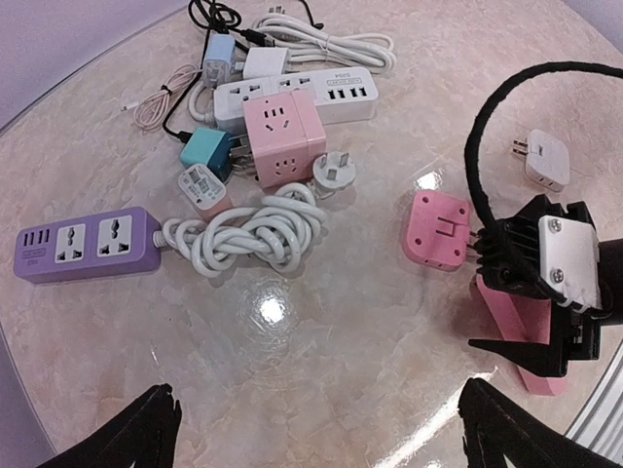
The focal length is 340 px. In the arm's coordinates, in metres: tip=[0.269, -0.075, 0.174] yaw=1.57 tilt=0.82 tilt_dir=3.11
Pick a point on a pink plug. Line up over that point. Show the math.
Pink plug: at (438, 229)
Going straight down, the gripper lands at: (311, 378)
Offset right in the picture ≈ 0.111 m
Offset up in the picture ≈ 0.115 m
Picture right, in the arm's axes = (cos(yaw), sin(yaw)) = (cos(1.57), sin(1.57)) = (0.001, 1.000)
Picture up, in the arm's axes = (-sin(yaw), cos(yaw)) = (-1.000, 0.001)
Move = offset right × picture right + offset up × picture up = 0.111 × (0.001, 1.000) + 0.115 × (-1.000, 0.001) = (-0.115, 0.111) m
Goal = tip + move = (0.269, -0.075) + (-0.115, 0.111) = (0.154, 0.036) m
Distance to move = √((-0.115)² + 0.111²) = 0.160 m
Lined up before the move (within 0.02 m)? 0.160 ≥ 0.02, so no
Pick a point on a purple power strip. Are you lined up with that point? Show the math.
Purple power strip: at (88, 244)
Going straight down, the gripper lands at: (311, 378)
Offset right in the picture ≈ -0.190 m
Offset up in the picture ≈ 0.101 m
Picture right, in the arm's axes = (cos(yaw), sin(yaw)) = (cos(1.57), sin(1.57)) = (0.001, 1.000)
Picture up, in the arm's axes = (-sin(yaw), cos(yaw)) = (-1.000, 0.001)
Move = offset right × picture right + offset up × picture up = -0.190 × (0.001, 1.000) + 0.101 × (-1.000, 0.001) = (-0.101, -0.190) m
Goal = tip + move = (0.269, -0.075) + (-0.101, -0.190) = (0.168, -0.265) m
Distance to move = √((-0.101)² + (-0.190)²) = 0.215 m
Lined up (within 0.02 m)? 0.215 ≥ 0.02, so no
